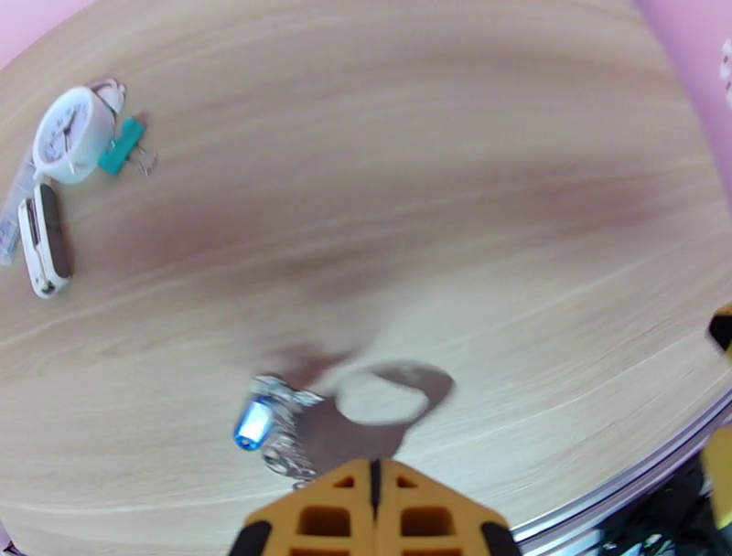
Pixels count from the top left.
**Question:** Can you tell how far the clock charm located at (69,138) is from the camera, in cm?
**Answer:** 23.4 cm

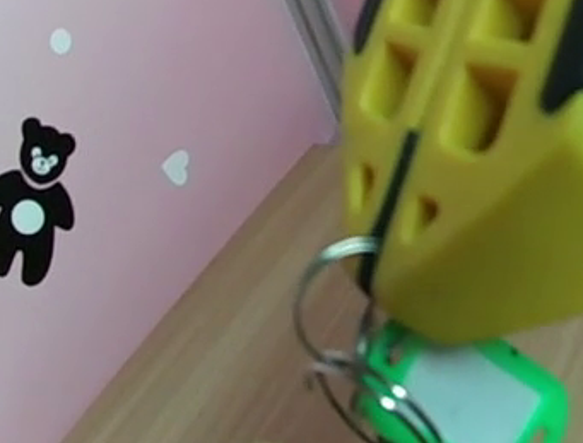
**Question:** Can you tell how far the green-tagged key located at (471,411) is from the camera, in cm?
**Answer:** 10.2 cm

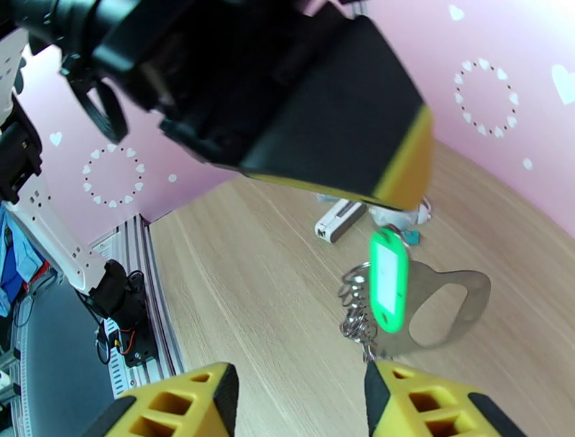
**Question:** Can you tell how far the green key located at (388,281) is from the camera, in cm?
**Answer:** 11.8 cm

